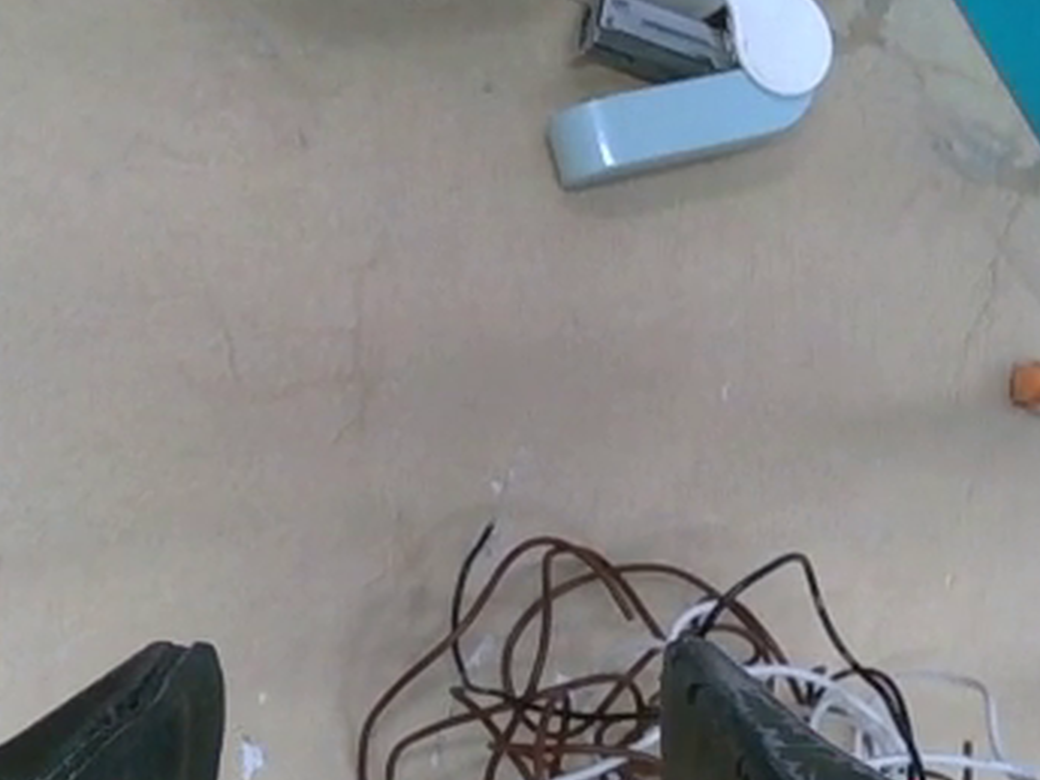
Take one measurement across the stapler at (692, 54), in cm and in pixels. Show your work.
Real span ~ 5.8 cm
Opposite edges: (580, 54), (830, 54)
Span in pixels = 830 - 580 = 250 px
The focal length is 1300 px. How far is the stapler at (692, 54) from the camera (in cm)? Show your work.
Distance from the camera = focal length * real span / span in pixels = 1300 * 5.8 / 250 = 30.2 cm
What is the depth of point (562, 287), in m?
0.300
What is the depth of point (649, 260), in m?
0.309
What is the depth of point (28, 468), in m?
0.253
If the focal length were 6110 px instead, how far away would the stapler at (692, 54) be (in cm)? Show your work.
Distance from the camera = focal length * real span / span in pixels = 6110 * 5.8 / 250 = 141.8 cm
